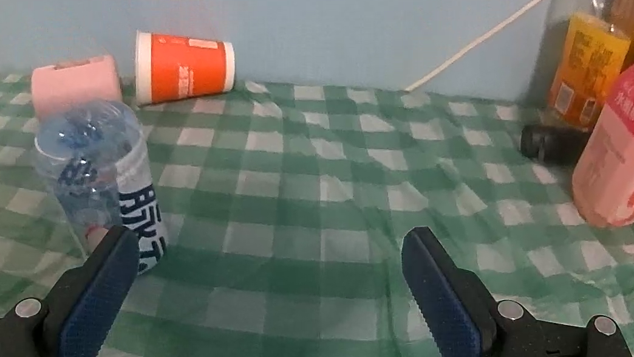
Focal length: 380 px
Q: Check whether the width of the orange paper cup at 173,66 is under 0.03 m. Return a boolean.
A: false
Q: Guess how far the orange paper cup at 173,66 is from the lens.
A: about 39.2 cm
